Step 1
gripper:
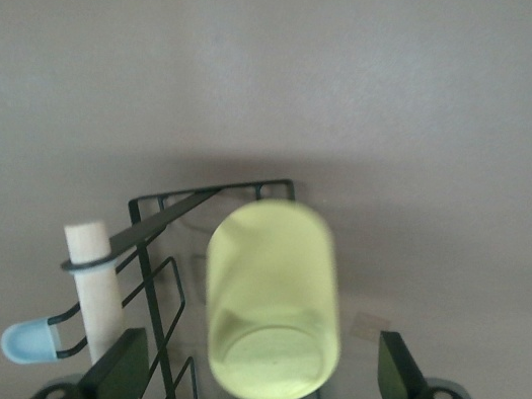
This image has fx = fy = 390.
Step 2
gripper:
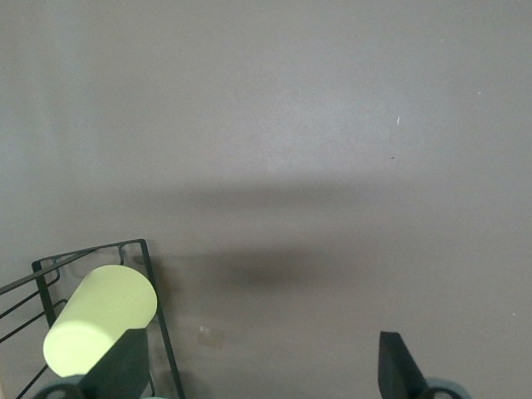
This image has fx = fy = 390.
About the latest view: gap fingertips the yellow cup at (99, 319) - 0.212 meters
